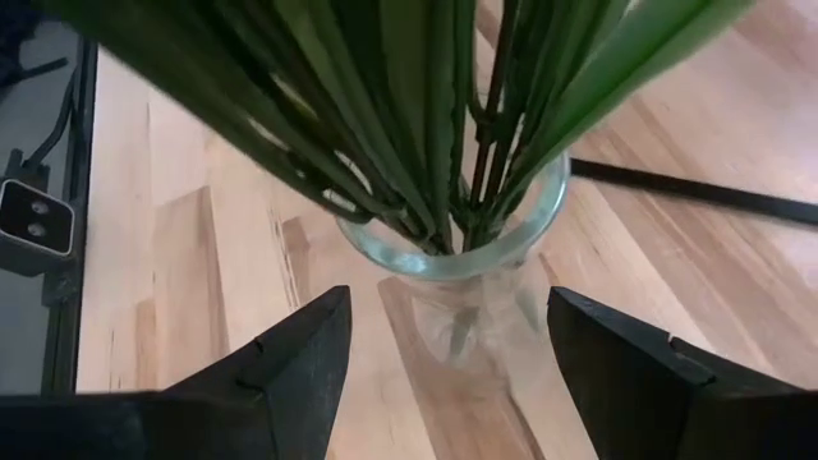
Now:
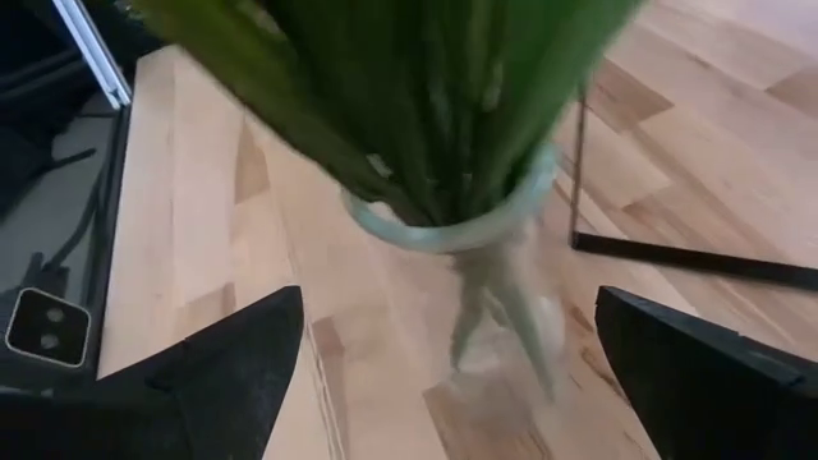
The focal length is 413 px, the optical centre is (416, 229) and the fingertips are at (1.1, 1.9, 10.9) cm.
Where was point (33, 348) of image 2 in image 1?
[21, 233]
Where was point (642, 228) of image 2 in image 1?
[588, 147]
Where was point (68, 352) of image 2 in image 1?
[55, 240]
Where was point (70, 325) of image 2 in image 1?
[56, 218]
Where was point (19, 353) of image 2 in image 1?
[8, 236]
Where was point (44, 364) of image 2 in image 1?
[34, 249]
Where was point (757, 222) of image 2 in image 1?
[688, 145]
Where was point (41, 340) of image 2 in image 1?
[28, 227]
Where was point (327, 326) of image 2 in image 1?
[295, 225]
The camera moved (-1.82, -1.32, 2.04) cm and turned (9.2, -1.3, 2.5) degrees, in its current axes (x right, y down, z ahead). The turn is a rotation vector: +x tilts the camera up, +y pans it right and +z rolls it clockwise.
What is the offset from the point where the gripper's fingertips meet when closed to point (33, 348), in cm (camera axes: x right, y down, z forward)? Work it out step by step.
Match in image 1: (21, 233)
Lens distortion: small
Corrected for the turn = (21, 233) rotated by (-9.2, 1.3, -2.5) degrees = (34, 316)
Parallax in y = 316 - 348 = -32 px
Pixels from centre = 316 - 229 = 87 px
Depth = (focal length * move down - pixels from centre * move ahead) / parallax = (413 * (-1.32) - 87 * 2.04) / (-32) = (-545.16 - 177.48) / (-32) = -722.64 / (-32) = 22.6 cm
Right of the camera ≈ -21.2 cm
Down from the camera ≈ 6.6 cm
Offset = (right, down, depth) - fingertips = (-21.2, 6.6, 22.6) - (1.1, 1.9, 10.9) = (-22.3, 4.7, 11.7) cm
Is that point where the fingertips would close? no
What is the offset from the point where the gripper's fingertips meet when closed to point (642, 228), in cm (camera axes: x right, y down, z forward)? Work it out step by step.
Match in image 1: (588, 147)
Lens distortion: small
Corrected for the turn = (588, 147) rotated by (-9.2, 1.3, -2.5) degrees = (593, 206)
Parallax in x = 593 - 642 = -49 px
Pixels from centre = 593 - 416 = 177 px
Depth = (focal length * move right - pixels from centre * move ahead) / parallax = (413 * (-1.82) - 177 * 2.04) / (-49) = (-751.66 - 361.08) / (-49) = -1112.74 / (-49) = 22.7 cm
Right of the camera = (x - centre x) * depth / focal length = (642 - 416) * 22.7 / 413 = 12.4 cm
Down from the camera = (y - centre y) * depth / focal length = (228 - 229) * 22.7 / 413 = -0.1 cm
Offset = (right, down, depth) - fingertips = (12.4, -0.1, 22.7) - (1.1, 1.9, 10.9) = (11.3, -2.0, 11.8) cm
Is that point where the fingertips would close? no
